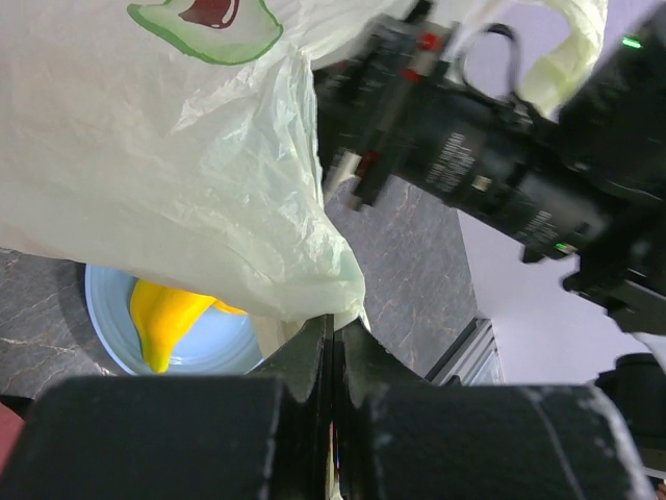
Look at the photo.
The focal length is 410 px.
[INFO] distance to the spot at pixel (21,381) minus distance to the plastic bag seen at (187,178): 15.6 centimetres
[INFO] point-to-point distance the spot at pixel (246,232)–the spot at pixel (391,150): 9.7 centimetres
